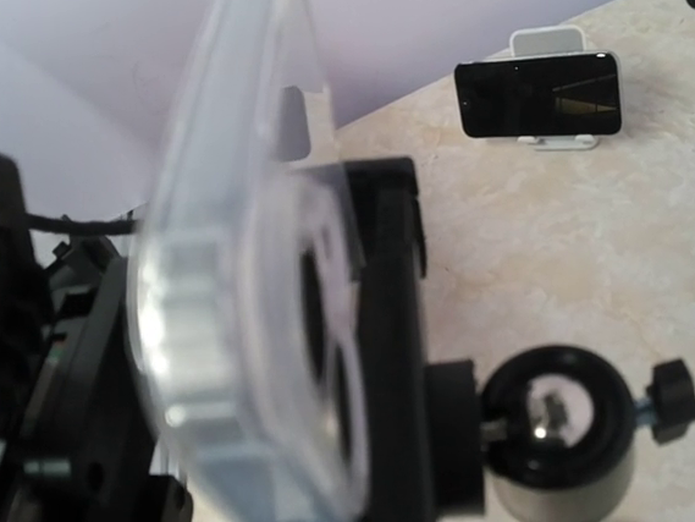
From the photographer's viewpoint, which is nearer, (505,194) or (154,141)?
(505,194)

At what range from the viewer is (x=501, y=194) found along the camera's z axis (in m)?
0.529

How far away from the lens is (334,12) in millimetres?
648

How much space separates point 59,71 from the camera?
627 mm

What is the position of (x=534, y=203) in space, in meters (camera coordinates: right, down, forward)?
(0.156, -0.048, 0.507)

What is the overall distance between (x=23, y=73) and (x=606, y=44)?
0.622 metres

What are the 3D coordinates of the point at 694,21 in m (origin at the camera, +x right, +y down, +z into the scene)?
(0.355, -0.244, 0.563)

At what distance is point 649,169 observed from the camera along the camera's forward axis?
47.7 cm

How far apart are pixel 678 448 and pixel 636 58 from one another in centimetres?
39.4

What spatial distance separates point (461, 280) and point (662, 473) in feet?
0.700

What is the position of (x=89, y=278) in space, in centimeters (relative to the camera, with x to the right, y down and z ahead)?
(-21.3, 1.4, 49.3)

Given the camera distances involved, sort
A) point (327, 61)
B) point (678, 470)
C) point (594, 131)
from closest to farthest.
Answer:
point (678, 470), point (594, 131), point (327, 61)

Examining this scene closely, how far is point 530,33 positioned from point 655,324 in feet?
0.850

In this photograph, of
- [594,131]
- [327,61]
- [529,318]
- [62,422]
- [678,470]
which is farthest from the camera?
[327,61]

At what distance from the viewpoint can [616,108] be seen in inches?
18.62

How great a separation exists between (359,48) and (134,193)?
32.9 centimetres

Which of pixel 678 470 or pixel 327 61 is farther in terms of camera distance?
pixel 327 61

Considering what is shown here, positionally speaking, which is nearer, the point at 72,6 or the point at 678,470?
the point at 678,470

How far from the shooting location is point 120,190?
0.747 meters

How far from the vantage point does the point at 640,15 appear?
1.979 ft

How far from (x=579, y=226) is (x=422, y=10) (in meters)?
0.332

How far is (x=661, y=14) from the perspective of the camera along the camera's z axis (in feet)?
1.935

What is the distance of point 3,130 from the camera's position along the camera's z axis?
2.172ft
